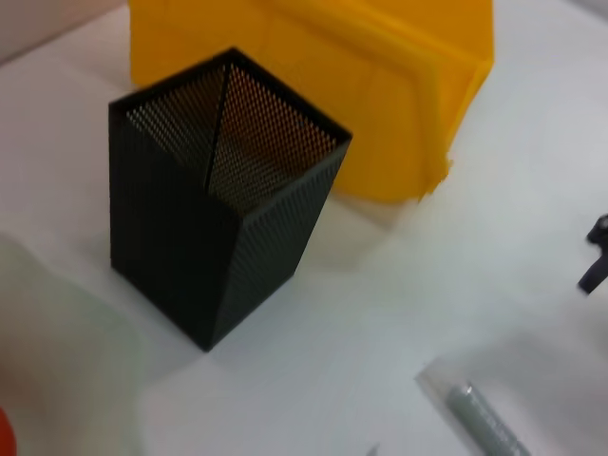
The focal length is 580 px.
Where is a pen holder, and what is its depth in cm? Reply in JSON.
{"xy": [214, 228], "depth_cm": 22.0}
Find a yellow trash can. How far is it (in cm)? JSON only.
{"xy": [361, 85], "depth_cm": 31.2}
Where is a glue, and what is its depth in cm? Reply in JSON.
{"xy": [485, 418], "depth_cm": 29.2}
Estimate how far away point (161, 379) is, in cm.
27.3
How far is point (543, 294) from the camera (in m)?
0.367
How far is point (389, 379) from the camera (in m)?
0.303
